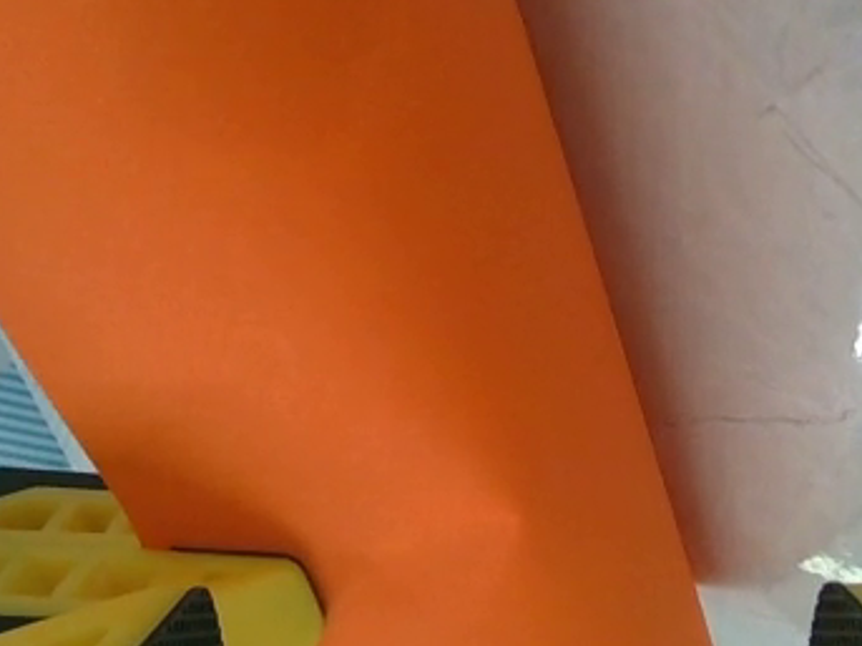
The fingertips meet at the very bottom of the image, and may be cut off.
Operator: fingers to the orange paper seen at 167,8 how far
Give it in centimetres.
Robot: 8 centimetres.
